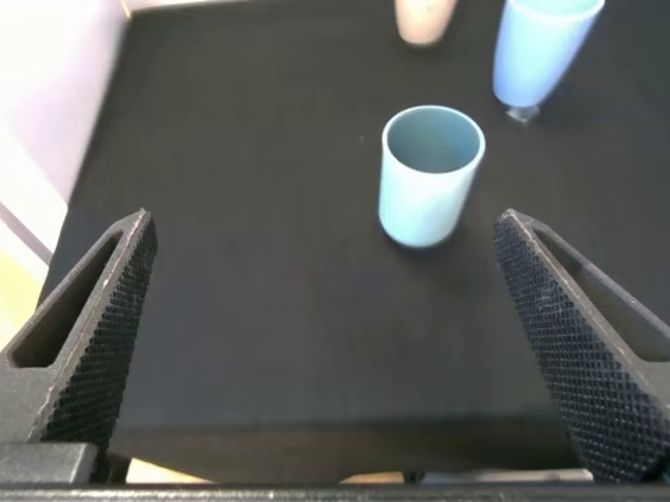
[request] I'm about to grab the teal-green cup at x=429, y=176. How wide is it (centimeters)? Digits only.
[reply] 6.5
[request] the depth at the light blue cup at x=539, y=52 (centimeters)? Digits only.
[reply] 40.4
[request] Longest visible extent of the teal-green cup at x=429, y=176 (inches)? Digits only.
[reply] 4.5
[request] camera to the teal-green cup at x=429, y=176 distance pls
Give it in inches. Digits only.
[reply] 12.4
